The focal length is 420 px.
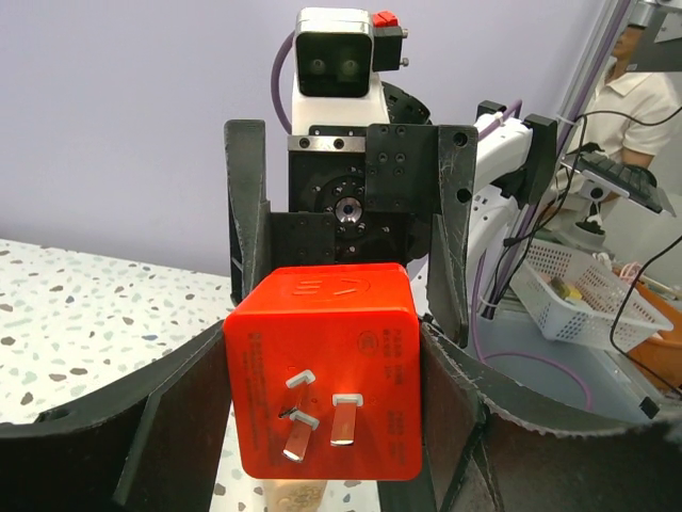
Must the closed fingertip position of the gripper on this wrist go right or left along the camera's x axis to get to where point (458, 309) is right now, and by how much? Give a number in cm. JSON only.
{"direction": "right", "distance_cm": 5.6}

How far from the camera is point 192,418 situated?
10.1 cm

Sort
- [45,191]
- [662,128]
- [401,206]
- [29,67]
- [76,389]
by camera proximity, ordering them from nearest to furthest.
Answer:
[401,206] < [76,389] < [29,67] < [45,191] < [662,128]

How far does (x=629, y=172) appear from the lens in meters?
0.767

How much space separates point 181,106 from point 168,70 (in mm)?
57

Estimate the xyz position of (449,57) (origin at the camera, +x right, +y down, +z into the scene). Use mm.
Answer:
(168, -335, 684)

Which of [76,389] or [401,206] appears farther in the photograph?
[76,389]

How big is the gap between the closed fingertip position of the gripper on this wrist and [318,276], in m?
0.022

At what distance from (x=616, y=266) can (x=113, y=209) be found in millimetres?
1325

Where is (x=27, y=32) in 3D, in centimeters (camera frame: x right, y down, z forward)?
(-50.2, -35.4, 64.4)

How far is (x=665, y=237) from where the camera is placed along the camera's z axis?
254.2 cm

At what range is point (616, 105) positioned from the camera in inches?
52.61

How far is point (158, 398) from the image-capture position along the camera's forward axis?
8.3 cm

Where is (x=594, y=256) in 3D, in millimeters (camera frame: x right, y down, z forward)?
(687, -8, 1150)

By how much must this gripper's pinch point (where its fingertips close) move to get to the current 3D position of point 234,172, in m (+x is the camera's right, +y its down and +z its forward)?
(-0.051, -0.070, 0.068)

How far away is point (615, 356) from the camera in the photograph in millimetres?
863

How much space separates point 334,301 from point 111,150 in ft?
2.487

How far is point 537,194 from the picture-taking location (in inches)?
21.26

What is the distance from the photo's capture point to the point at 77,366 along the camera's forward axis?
540 millimetres

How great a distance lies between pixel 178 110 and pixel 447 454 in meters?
0.750

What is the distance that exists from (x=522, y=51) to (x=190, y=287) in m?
0.705

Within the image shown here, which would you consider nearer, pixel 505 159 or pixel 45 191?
pixel 505 159

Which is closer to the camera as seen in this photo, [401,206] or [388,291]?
[388,291]

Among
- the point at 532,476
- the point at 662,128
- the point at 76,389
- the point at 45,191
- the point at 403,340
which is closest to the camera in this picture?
the point at 532,476

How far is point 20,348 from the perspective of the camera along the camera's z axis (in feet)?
1.787

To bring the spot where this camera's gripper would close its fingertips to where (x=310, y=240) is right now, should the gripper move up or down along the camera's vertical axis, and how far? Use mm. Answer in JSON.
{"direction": "up", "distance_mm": 35}

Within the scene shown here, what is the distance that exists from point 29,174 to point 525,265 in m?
0.997
